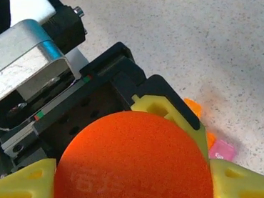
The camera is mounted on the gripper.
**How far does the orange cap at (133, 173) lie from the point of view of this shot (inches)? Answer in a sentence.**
Seen from the camera, the orange cap at (133, 173) lies at a depth of 3.1 in.

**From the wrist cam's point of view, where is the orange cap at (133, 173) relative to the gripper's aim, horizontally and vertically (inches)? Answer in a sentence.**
To face the orange cap at (133, 173) head-on, the hand should translate 0.0 in to the left and 0.5 in up.

